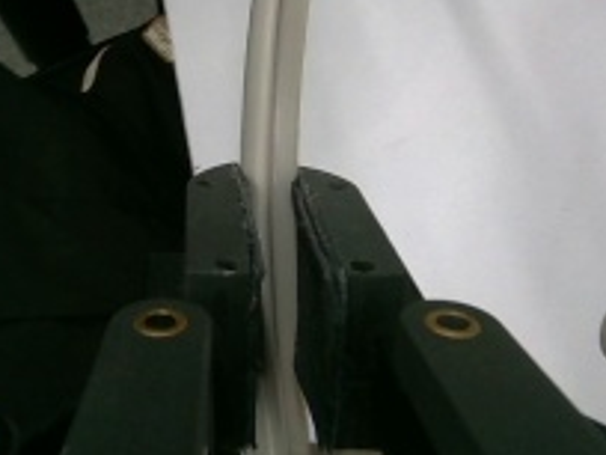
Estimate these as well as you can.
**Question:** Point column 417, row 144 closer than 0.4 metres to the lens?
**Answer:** yes

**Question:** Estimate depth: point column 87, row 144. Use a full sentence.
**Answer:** Looking through the camera, point column 87, row 144 is about 0.297 metres away.

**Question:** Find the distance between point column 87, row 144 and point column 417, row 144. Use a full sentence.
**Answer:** A straight line from point column 87, row 144 to point column 417, row 144 would be 0.161 metres long.

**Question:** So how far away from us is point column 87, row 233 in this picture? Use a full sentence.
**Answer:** Point column 87, row 233 sits 0.263 metres from the camera.

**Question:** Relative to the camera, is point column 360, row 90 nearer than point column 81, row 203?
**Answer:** yes

